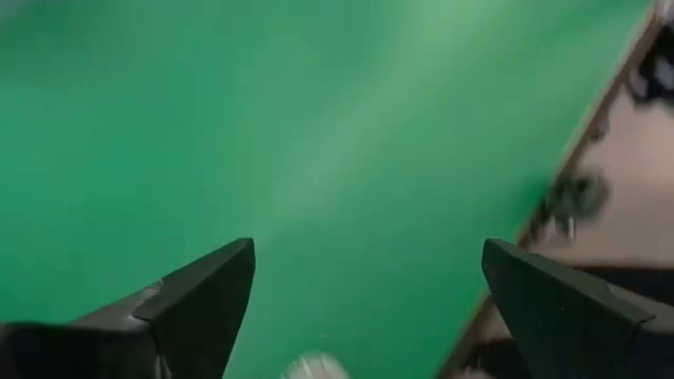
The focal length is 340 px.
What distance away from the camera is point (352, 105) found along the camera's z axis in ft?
1.10

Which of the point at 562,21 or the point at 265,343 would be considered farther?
the point at 562,21

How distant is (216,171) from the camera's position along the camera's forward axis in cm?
29.7

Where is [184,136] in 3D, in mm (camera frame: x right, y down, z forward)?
(-133, -49, 292)

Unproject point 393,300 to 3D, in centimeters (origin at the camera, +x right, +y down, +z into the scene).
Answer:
(5.2, 10.6, 33.5)

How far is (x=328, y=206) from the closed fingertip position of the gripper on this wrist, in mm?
214

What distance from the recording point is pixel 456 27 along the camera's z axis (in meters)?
0.38

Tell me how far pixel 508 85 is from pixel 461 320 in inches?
10.56

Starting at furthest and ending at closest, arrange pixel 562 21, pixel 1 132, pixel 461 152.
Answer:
pixel 562 21 > pixel 461 152 > pixel 1 132

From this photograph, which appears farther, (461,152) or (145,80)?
(461,152)

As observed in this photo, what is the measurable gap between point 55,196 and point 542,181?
1.570 ft

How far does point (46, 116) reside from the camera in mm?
266

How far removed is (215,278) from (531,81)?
1.441 ft

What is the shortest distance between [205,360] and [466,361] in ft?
1.15

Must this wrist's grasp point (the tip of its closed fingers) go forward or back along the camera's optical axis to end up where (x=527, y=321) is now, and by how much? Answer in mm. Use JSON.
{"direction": "back", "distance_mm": 23}

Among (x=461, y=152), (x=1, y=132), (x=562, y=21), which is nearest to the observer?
(x=1, y=132)

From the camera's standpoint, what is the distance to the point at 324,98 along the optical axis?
1.077 feet

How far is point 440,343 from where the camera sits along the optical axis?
346mm

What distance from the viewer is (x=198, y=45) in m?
0.30

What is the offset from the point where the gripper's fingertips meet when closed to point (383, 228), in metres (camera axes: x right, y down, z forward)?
(0.033, 0.016, 0.227)

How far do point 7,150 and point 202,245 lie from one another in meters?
0.16

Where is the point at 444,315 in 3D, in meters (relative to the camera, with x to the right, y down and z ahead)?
(0.108, 0.126, 0.349)

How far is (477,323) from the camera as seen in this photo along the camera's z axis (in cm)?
35.8

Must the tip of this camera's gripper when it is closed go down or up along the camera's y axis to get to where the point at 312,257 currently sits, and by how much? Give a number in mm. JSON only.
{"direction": "down", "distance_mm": 41}

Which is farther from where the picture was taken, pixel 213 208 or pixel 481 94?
pixel 481 94

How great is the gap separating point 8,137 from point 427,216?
0.36 m

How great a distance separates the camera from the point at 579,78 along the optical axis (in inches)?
16.69
